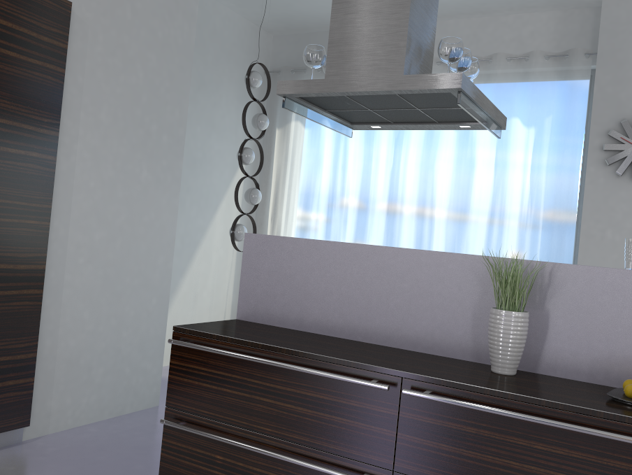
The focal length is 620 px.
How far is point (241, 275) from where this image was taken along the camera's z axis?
126 inches

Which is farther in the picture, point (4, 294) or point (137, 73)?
point (137, 73)

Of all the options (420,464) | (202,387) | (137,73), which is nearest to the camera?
(420,464)

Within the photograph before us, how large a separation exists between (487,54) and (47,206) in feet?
13.3

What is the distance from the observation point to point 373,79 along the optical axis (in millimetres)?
2954

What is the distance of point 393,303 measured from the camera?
2.77 meters

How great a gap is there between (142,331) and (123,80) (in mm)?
1685

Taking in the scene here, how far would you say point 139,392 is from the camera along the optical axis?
4.31 meters

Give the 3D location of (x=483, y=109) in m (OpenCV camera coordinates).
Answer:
(0.84, -0.64, 3.10)

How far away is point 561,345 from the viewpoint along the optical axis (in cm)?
242

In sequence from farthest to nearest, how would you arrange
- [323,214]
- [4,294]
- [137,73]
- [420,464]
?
[323,214]
[137,73]
[4,294]
[420,464]

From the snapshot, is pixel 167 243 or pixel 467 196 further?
pixel 467 196

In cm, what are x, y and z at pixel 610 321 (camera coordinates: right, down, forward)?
(112, 32, 234)

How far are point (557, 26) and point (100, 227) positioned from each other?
4.16 m

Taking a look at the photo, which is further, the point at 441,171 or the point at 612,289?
the point at 441,171

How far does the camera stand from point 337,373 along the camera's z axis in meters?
2.37

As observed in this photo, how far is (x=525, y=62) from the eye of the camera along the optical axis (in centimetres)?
544

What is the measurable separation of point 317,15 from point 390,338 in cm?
426

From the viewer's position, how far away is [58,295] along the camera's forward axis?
3.67 meters

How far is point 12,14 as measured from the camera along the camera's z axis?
10.5 ft

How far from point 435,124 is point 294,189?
10.1ft

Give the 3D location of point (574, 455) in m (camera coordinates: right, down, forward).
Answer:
(0.82, 0.69, 1.95)

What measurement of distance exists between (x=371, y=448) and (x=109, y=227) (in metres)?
2.42
